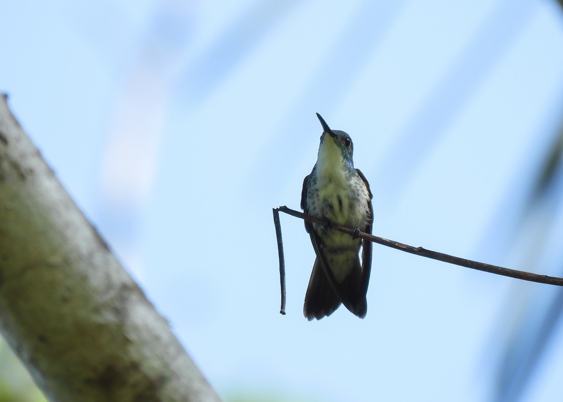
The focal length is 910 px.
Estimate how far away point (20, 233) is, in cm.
20.3
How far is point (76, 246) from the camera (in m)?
0.206
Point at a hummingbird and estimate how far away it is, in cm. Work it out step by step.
Location: (328, 243)
Endpoints: (320, 115), (338, 306)
Span in the image = √((338 - 320)² + (306 - 115)²) = 192 px
Real span ≈ 9.0 cm
Depth = focal length × real span / span in the image = 910 × 9.0 / 192 = 42.7 cm
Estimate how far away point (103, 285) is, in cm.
20.6
